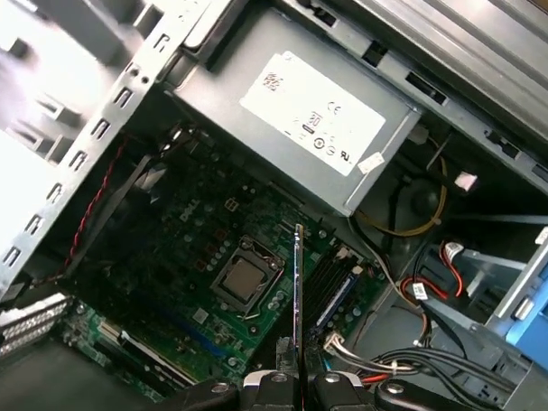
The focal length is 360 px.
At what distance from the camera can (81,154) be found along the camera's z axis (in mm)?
201

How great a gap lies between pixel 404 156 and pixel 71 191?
0.303 m

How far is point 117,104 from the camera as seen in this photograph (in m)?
0.203

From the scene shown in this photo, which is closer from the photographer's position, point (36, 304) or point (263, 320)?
point (36, 304)

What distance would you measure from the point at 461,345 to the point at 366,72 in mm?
230

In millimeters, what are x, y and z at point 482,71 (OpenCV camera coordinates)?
(217, -139, 370)

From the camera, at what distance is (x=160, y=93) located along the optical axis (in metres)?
0.225

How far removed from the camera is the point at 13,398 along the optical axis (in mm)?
272

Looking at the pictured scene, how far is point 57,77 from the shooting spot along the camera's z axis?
1.204 feet

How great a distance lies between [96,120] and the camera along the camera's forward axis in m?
0.203

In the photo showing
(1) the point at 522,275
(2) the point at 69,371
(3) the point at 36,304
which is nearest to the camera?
(1) the point at 522,275

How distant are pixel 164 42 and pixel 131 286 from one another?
0.804ft

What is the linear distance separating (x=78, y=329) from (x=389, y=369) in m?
0.302

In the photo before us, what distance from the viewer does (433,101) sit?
0.207m

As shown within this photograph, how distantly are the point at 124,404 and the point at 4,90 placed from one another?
1.102ft

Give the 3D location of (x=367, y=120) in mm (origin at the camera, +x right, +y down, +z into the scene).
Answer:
(57, -51, 217)

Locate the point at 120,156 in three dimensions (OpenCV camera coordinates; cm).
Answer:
(-9.2, -2.9, 21.6)

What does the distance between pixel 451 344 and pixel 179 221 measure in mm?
272

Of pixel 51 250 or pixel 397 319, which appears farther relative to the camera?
pixel 397 319

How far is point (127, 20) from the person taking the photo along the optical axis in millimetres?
370

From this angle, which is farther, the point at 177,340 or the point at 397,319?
the point at 397,319

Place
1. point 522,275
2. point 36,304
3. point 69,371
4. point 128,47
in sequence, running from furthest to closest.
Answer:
point 128,47
point 69,371
point 36,304
point 522,275

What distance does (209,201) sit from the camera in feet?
1.177
